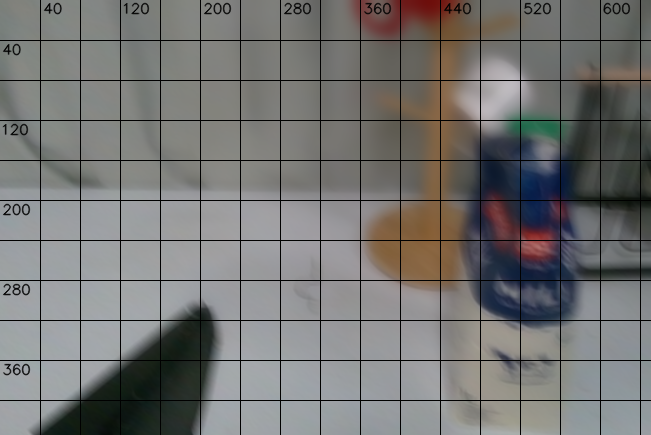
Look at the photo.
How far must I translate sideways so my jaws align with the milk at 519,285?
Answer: 6.6 cm to the right
